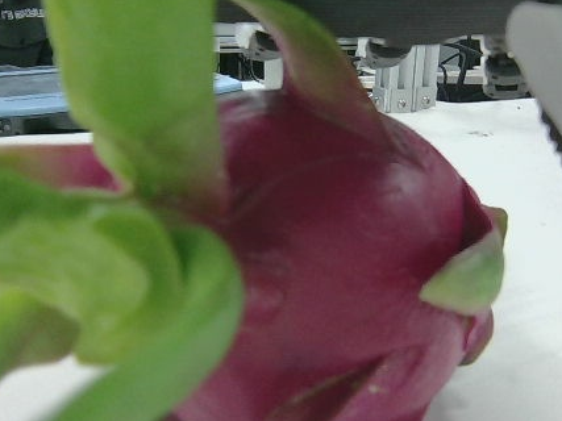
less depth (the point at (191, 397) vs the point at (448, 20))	the point at (448, 20)
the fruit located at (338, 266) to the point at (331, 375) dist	0.027 m
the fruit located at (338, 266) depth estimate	0.127 m
